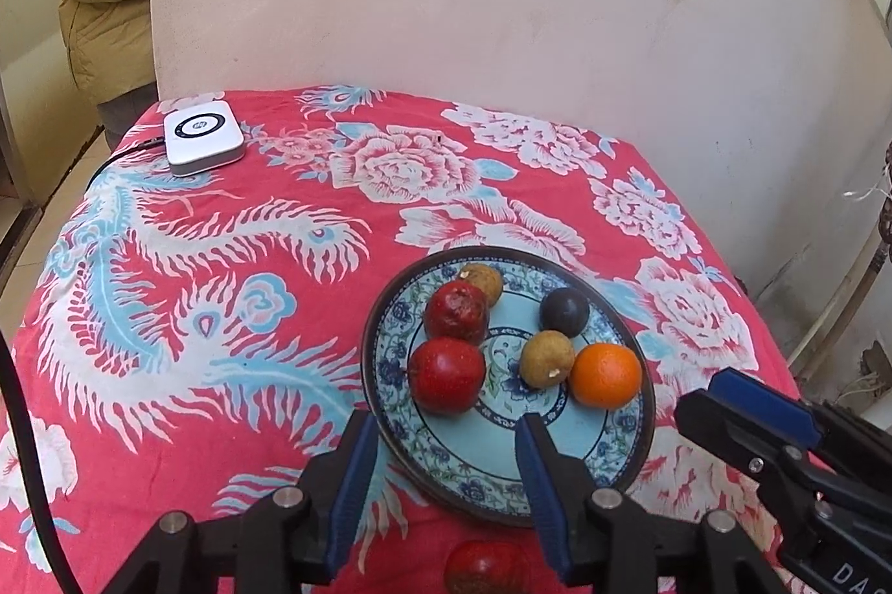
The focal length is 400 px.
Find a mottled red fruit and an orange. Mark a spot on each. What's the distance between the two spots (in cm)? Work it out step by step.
Mottled red fruit: at (447, 369), depth: about 14.9 cm
Orange: at (606, 378), depth: about 16.3 cm
Offset in the image plane: about 7.1 cm
Depth offset = 16.3 - 14.9 = 1.4 cm
Total distance = sqrt(offset in the image plane^2 + depth offset^2) = sqrt(7.1^2 + 1.4^2) = 7.2 cm
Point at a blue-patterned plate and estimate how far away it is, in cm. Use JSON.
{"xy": [461, 460], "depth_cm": 15.6}
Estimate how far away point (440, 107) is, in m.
0.354
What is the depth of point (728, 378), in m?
0.139
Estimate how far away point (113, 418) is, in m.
0.128
